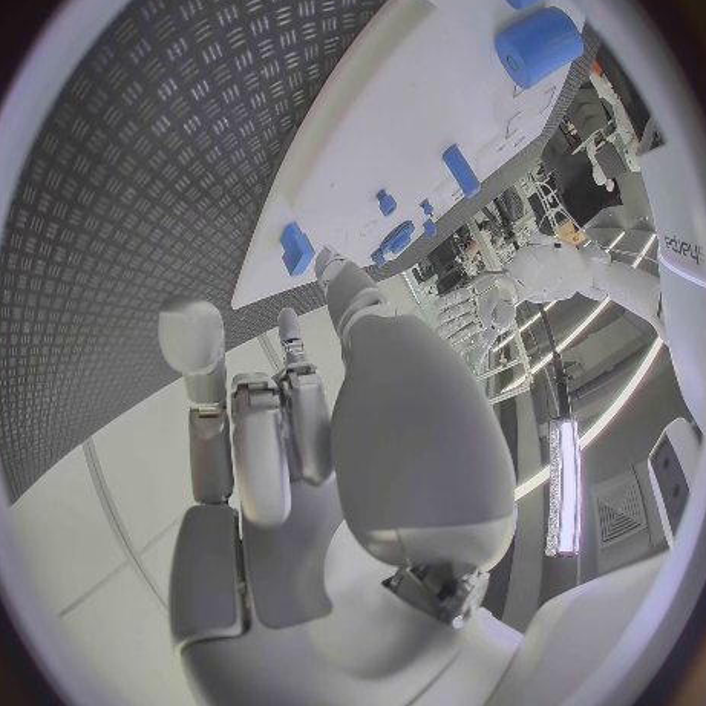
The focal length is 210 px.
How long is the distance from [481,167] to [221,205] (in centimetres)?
33.0

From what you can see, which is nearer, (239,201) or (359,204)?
(239,201)

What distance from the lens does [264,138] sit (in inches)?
2.91

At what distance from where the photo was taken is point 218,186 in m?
0.079

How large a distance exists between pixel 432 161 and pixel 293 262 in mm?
137

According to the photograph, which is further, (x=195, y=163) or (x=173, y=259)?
(x=173, y=259)

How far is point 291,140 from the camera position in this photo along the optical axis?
8.3cm

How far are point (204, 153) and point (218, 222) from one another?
0.042m

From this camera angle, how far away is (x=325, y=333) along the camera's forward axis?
4.504ft

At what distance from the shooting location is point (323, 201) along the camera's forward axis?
119 millimetres

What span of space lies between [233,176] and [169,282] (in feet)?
0.238

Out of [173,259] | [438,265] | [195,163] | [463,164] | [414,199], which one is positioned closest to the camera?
[195,163]

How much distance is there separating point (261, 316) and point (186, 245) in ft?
0.582

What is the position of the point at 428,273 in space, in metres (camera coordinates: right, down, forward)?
(0.789, -0.666, 2.040)

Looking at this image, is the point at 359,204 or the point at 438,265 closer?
the point at 359,204

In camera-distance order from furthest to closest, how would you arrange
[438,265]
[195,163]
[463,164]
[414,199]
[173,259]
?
[438,265], [414,199], [463,164], [173,259], [195,163]

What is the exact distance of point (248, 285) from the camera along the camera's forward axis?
0.171 metres

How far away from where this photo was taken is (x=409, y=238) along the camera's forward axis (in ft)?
0.979

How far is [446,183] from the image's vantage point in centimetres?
21.8

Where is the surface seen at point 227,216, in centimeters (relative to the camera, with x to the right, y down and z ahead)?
(-7.4, -6.5, 10.0)

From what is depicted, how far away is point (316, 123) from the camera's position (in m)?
0.075

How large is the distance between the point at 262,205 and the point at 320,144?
5.1 cm

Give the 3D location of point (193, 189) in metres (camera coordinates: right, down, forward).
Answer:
(-0.076, -0.063, 0.069)
